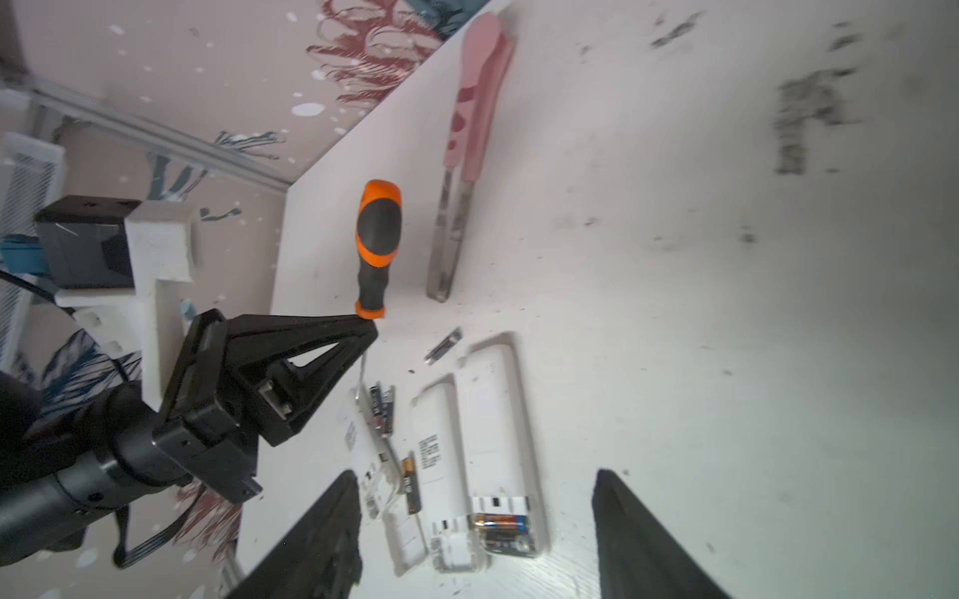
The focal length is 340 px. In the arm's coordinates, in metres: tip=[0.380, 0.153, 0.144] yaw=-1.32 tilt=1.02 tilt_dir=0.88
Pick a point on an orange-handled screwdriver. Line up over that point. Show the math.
Orange-handled screwdriver: pixel (381, 204)
Going straight down, the gripper lands at: (639, 444)
Error right in the picture ≈ -0.079 m
Error up in the picture ≈ 0.120 m
Picture right, in the arm's axes = (cos(yaw), sin(yaw)) = (cos(-1.32), sin(-1.32)) = (0.248, -0.969)
Picture up, in the arm's axes = (-sin(yaw), cos(yaw)) = (0.969, 0.248)
Move = error right × picture right + error up × picture up = -0.079 × (0.248, -0.969) + 0.120 × (0.969, 0.248) = (0.097, 0.106) m
Target = tip + move = (0.380, 0.153) + (0.097, 0.106) = (0.477, 0.259) m
Distance to move = √(0.097² + 0.106²) = 0.144 m
Already lined up (within 0.02 m)? 0.144 ≥ 0.02, so no
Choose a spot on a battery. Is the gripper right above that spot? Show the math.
Battery: pixel (487, 520)
Going straight down, the gripper lands at: (639, 444)
Error right in the picture ≈ -0.104 m
Error up in the picture ≈ -0.051 m
Picture right, in the arm's axes = (cos(yaw), sin(yaw)) = (cos(-1.32), sin(-1.32)) = (0.248, -0.969)
Picture up, in the arm's axes = (-sin(yaw), cos(yaw)) = (0.969, 0.248)
Move = error right × picture right + error up × picture up = -0.104 × (0.248, -0.969) + (-0.051) × (0.969, 0.248) = (-0.075, 0.088) m
Target = tip + move = (0.380, 0.153) + (-0.075, 0.088) = (0.305, 0.241) m
Distance to move = √((-0.075)² + 0.088²) = 0.116 m
Lined up (within 0.02 m)? 0.116 ≥ 0.02, so no
